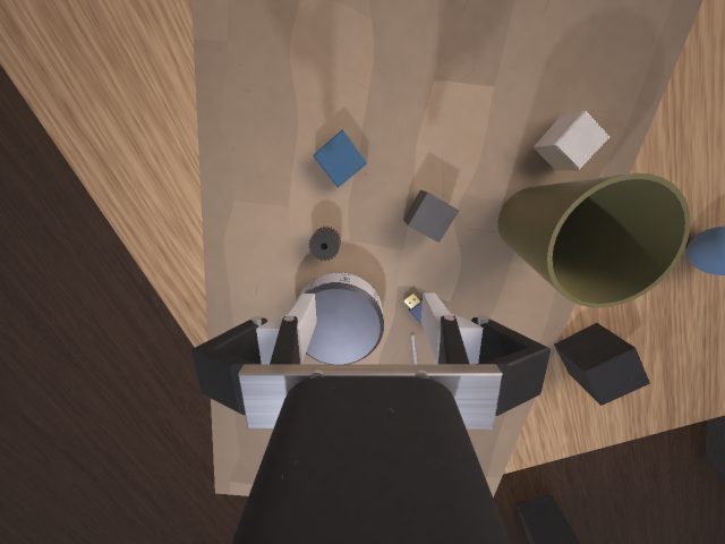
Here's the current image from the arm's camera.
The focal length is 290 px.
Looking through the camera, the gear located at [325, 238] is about ten inches away.
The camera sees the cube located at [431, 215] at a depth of nine inches.
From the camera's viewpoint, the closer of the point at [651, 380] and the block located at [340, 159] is the block located at [340, 159].
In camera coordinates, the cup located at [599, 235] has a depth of nine inches.
